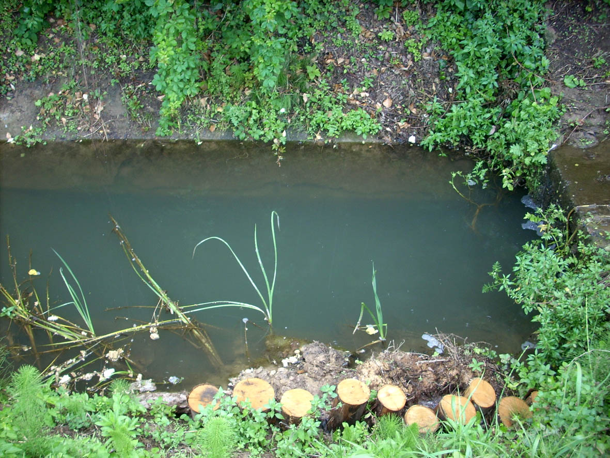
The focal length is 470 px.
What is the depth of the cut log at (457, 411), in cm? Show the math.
Edges: (438, 409), (475, 409)
Physical size ≈ 20.7 cm
Size in the image = 475 - 438 = 37 px
Depth = focal length · physical size / size in the image = 470 · 20.7 / 37 = 262.9 cm
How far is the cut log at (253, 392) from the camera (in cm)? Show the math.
Edges: (232, 394), (274, 394)
Physical size ≈ 24.6 cm
Size in the image = 274 - 232 = 42 px
Depth = focal length · physical size / size in the image = 470 · 24.6 / 42 = 275.3 cm
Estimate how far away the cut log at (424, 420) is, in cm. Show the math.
Edges: (403, 419), (439, 419)
Physical size ≈ 19.2 cm
Size in the image = 439 - 403 = 36 px
Depth = focal length · physical size / size in the image = 470 · 19.2 / 36 = 250.7 cm
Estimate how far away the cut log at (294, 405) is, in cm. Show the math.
Edges: (296, 388), (296, 423)
Physical size ≈ 19.4 cm
Size in the image = 423 - 388 = 35 px
Depth = focal length · physical size / size in the image = 470 · 19.4 / 35 = 260.5 cm
